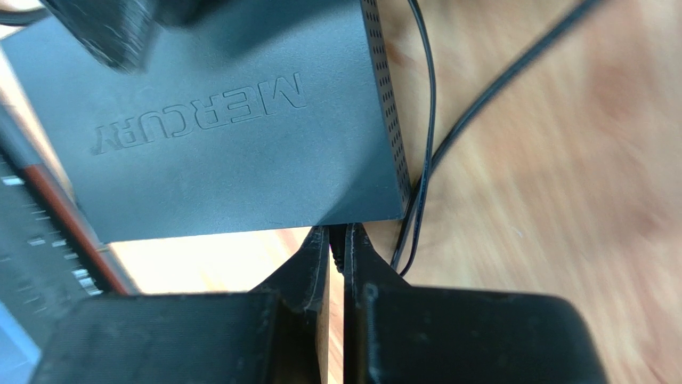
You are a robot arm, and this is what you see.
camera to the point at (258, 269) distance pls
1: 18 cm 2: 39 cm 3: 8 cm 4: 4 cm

1

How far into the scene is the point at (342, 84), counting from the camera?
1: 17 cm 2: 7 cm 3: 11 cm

3

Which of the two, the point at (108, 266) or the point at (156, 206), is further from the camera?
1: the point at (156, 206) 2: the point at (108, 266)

2

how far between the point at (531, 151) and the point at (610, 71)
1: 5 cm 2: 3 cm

2

